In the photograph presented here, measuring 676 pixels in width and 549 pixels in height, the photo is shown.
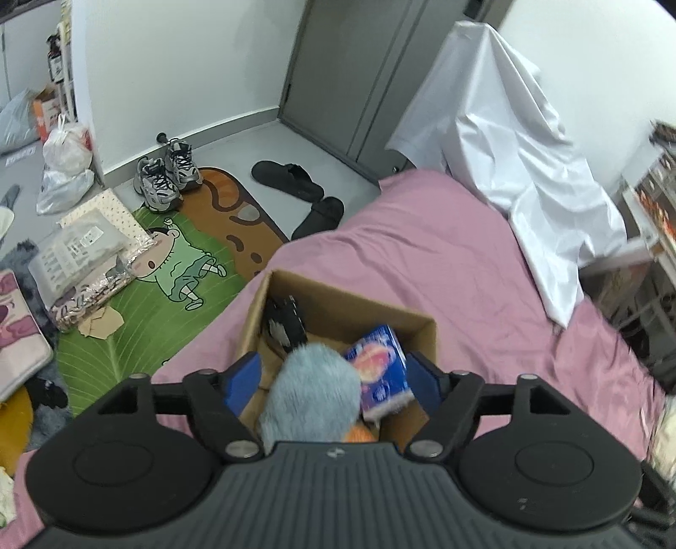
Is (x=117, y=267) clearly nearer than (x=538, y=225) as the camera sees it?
No

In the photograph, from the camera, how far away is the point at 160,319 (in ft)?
2.423

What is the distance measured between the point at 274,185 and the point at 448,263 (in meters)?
0.846

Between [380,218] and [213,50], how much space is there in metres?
1.011

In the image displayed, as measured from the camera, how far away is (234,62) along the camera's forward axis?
99.7 centimetres

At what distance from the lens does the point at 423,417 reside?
0.764ft

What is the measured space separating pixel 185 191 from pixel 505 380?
43.16 inches

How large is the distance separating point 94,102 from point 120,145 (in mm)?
223

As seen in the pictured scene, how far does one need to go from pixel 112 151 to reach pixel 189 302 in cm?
66.4

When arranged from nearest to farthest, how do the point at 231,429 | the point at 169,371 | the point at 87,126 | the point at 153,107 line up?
1. the point at 231,429
2. the point at 169,371
3. the point at 87,126
4. the point at 153,107

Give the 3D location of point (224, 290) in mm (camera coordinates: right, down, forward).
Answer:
(-310, 25, 848)

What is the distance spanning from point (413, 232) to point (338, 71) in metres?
1.055

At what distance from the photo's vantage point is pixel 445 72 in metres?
0.568

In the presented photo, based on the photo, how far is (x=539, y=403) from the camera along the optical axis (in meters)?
0.076

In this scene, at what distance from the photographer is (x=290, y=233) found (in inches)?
40.54

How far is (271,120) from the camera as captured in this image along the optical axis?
1.429 metres

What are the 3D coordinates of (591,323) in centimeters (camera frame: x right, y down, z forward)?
(53.1, 8.7, 48.7)

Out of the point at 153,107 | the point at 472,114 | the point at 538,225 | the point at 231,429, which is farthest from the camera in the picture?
the point at 153,107

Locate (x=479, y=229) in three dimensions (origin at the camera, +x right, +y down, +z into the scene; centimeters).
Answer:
(26.9, -9.7, 53.6)

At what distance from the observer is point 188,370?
279mm

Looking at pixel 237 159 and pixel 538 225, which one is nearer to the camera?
pixel 538 225

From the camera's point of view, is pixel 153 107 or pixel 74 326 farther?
pixel 153 107

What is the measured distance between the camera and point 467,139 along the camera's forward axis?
22.22 inches
